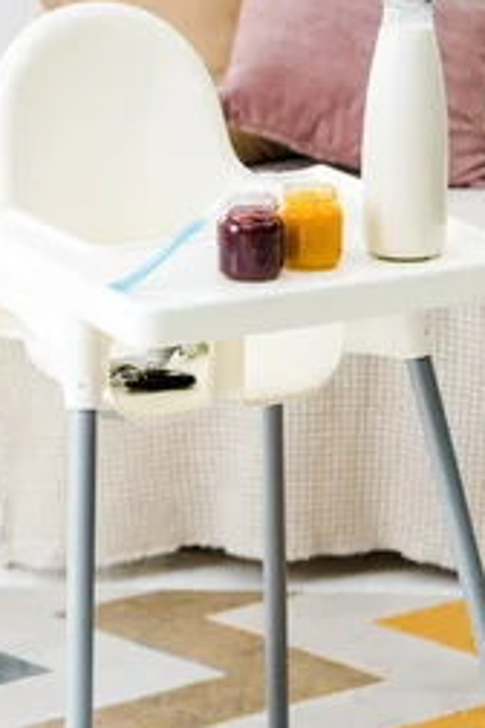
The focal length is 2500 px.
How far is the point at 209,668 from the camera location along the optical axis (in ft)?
9.06

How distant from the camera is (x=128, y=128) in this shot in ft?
7.59

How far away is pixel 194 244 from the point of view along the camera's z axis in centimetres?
208

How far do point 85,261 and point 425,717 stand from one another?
0.82m

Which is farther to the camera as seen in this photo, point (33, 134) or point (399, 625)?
point (399, 625)

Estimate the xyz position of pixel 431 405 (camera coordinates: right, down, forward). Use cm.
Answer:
(16, 4, 212)

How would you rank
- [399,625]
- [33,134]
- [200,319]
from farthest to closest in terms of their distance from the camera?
[399,625] → [33,134] → [200,319]

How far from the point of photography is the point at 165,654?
110 inches

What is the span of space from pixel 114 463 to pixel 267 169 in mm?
486

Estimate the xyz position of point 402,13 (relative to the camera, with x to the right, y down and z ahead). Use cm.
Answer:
(13, -29, 202)

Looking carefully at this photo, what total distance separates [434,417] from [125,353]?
0.30 metres

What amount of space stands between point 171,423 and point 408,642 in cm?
40

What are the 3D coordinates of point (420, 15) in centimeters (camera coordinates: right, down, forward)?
(14, -28, 203)

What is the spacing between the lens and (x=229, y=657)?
2790 millimetres

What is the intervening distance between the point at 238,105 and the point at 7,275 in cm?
114

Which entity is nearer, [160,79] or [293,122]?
[160,79]

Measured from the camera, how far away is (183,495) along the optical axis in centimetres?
304

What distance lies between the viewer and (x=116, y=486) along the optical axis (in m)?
3.02

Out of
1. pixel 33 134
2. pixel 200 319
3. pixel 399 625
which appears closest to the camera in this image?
pixel 200 319

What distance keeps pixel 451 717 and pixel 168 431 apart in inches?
22.1

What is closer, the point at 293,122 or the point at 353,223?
the point at 353,223

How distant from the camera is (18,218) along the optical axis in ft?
7.13

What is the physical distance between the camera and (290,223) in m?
1.99
